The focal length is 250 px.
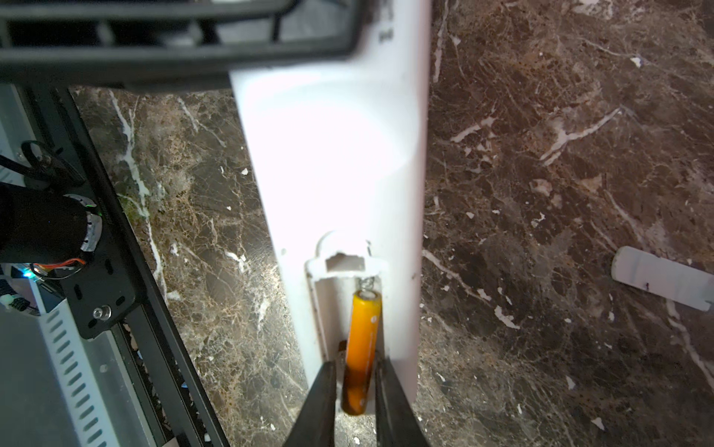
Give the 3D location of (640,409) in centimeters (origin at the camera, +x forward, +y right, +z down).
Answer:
(17.3, 20.0, 11.5)

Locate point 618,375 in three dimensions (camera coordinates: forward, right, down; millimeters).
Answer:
(178, 189, 95)

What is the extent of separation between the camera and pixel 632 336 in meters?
0.179

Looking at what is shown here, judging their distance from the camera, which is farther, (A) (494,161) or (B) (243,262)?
(B) (243,262)

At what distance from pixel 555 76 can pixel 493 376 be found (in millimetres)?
235

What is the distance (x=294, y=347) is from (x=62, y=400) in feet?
0.798

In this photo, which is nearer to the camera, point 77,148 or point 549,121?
point 549,121

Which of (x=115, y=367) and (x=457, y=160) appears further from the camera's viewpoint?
(x=115, y=367)

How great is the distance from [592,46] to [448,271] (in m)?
0.213

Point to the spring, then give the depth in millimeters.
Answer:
[366,284], 83 millimeters

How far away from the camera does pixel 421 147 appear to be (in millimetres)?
64

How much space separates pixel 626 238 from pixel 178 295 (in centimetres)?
38.2

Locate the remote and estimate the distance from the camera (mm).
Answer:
(332, 154), 64 mm

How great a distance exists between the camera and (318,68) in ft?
0.183

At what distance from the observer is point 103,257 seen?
0.816 ft

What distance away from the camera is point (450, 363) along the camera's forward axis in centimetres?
19.6

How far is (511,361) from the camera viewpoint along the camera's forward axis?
19.0 cm

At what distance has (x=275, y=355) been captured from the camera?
21.9cm

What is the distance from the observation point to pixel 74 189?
0.865 feet
